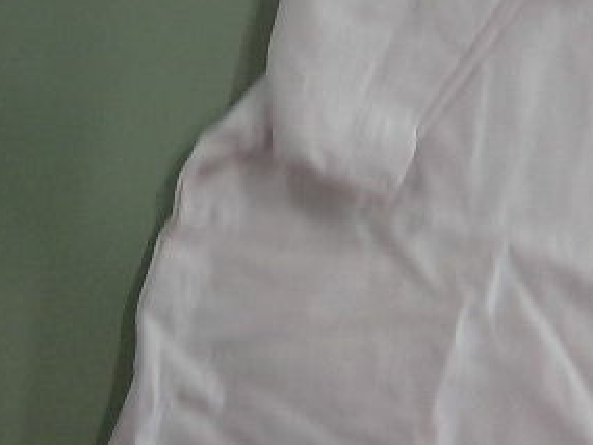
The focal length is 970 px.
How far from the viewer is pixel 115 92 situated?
31.3cm

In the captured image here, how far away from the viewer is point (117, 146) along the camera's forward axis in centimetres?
31.2

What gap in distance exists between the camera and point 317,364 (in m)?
0.317

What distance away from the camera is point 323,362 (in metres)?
0.318

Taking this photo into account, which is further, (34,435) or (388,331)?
(388,331)

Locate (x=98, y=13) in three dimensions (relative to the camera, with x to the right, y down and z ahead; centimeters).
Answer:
(-6.5, -6.9, 31.4)

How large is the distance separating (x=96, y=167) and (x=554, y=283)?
6.32 inches

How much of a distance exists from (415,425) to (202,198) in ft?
0.331

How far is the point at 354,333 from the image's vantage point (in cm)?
32.1

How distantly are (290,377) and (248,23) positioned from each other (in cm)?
11.8

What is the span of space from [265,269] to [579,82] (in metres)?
0.133

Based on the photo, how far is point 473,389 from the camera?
1.078ft

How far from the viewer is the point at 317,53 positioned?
32.7cm

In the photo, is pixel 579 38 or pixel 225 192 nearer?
pixel 225 192

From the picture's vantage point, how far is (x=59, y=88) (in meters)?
0.310

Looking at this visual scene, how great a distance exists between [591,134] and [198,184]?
14.2 cm

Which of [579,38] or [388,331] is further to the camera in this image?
[579,38]

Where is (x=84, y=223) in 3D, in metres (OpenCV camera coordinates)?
(-0.068, 0.000, 0.308)

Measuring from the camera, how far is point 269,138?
323 mm

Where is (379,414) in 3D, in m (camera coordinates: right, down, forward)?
(0.027, 0.062, 0.320)

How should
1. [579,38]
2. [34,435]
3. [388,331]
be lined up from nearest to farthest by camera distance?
[34,435] → [388,331] → [579,38]

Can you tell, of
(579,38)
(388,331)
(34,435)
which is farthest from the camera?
(579,38)

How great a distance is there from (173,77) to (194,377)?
98mm
